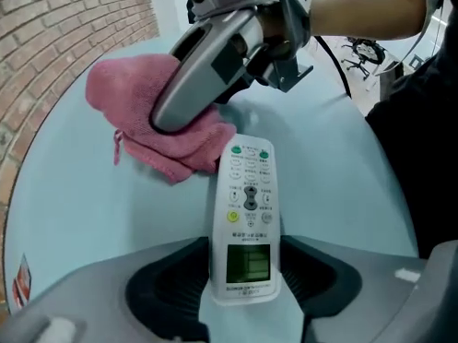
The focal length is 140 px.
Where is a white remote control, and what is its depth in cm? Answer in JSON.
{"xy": [248, 214], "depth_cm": 9.5}
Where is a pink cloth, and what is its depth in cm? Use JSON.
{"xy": [130, 96], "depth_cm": 6.9}
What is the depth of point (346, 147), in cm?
15.3
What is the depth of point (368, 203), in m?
0.121
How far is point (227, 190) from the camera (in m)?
0.099
